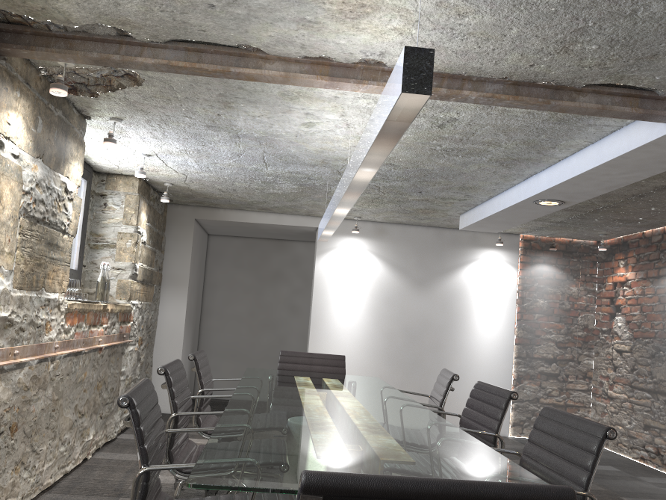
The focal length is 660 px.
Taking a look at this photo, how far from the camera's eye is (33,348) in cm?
324

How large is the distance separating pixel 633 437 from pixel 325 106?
3.19 meters

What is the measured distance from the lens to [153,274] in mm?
6283

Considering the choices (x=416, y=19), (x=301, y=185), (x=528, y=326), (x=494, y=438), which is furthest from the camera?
(x=528, y=326)

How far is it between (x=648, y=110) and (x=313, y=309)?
4.51 meters

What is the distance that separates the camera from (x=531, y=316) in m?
6.63

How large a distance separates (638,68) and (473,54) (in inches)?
25.4

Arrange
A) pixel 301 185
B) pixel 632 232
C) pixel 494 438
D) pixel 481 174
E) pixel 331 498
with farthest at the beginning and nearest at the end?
pixel 301 185 → pixel 632 232 → pixel 481 174 → pixel 494 438 → pixel 331 498

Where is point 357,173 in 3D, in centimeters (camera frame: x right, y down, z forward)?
(9, -28, 245)

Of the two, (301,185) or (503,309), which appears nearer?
(301,185)

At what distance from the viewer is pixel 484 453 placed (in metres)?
2.07

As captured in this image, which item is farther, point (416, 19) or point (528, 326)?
point (528, 326)

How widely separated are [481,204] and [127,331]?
311cm

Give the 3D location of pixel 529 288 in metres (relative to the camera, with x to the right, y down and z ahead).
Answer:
(2.00, 0.39, 6.75)

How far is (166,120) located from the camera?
151 inches

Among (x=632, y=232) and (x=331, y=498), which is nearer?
(x=331, y=498)

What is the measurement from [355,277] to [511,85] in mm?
4276

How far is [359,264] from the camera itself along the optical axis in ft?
22.9

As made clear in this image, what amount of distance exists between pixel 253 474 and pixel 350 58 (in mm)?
1772

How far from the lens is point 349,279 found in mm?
6971

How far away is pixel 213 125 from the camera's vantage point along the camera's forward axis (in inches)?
151

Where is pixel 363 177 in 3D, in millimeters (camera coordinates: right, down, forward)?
(116, -272, 2501)

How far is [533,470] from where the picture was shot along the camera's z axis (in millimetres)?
2277
